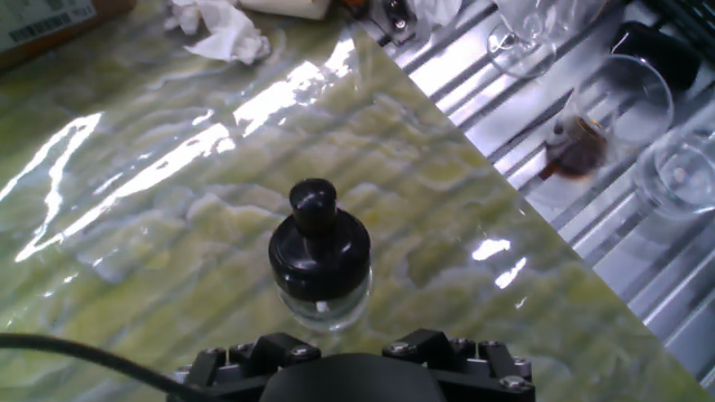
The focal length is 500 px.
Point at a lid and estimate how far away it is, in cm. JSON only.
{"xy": [318, 247], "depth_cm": 29.9}
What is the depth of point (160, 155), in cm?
45.2
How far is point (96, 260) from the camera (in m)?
0.42
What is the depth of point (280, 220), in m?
0.43
